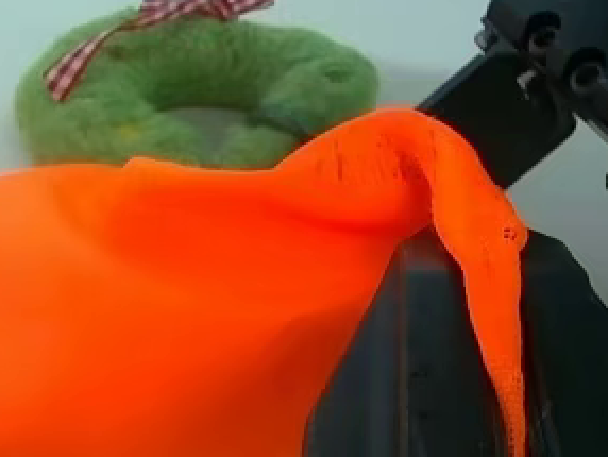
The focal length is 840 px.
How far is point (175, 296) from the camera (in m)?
0.116
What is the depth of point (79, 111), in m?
0.186
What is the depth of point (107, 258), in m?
0.125
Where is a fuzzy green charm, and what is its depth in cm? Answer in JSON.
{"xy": [296, 83], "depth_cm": 19.2}
